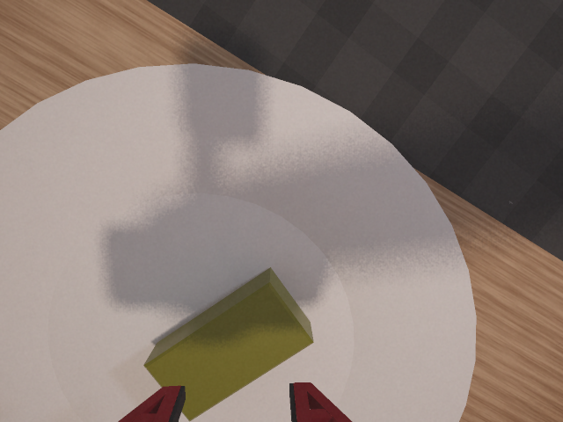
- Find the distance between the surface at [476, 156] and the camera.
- 194 mm
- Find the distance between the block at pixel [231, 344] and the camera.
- 180 mm
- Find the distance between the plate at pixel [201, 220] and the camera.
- 194 mm
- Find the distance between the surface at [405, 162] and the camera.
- 179 mm
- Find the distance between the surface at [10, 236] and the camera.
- 188 mm
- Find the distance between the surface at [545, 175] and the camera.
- 196 mm
